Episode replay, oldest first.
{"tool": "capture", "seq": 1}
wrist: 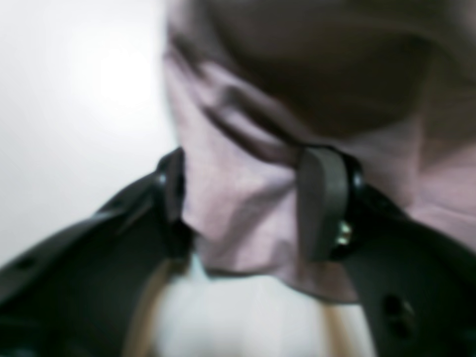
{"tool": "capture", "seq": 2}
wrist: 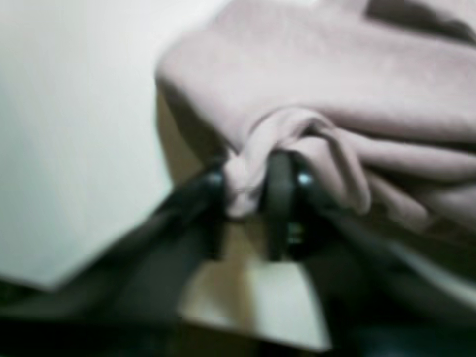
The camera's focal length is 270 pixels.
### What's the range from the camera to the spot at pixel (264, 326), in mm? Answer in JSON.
{"answer_mm": 166}

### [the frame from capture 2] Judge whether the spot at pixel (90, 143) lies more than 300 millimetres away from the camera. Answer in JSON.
{"answer": false}

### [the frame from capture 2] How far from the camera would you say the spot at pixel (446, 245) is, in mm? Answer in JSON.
{"answer_mm": 167}

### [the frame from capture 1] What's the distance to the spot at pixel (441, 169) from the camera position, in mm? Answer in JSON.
{"answer_mm": 121}

